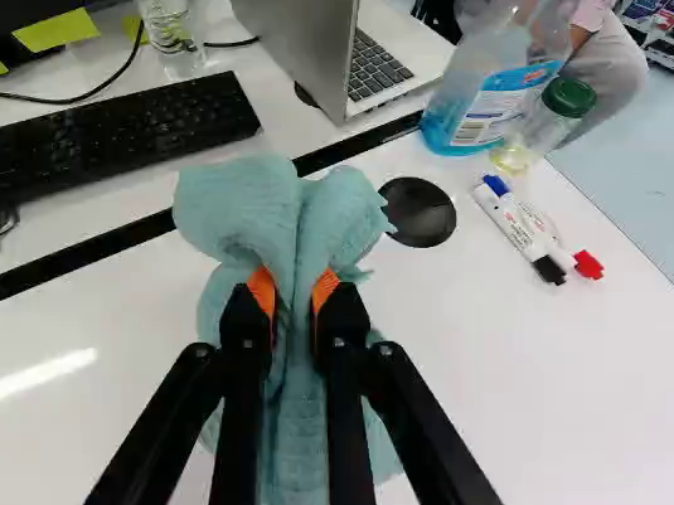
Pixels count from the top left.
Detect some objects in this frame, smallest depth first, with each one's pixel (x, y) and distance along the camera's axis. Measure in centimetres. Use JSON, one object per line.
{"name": "clear plastic bottle", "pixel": [565, 102], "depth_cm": 26.7}
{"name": "yellow sticky note", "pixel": [74, 25], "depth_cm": 32.8}
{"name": "black keyboard", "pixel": [373, 69], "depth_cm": 41.0}
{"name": "yellow sticky note", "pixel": [129, 24], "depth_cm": 49.9}

